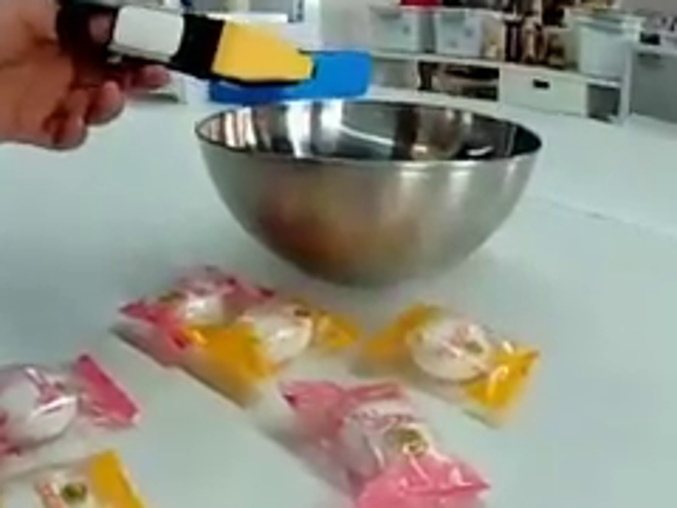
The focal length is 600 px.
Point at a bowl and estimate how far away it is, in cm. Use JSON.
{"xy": [365, 182], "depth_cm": 25.7}
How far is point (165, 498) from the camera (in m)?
0.196
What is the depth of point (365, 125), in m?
0.418
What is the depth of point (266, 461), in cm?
21.3
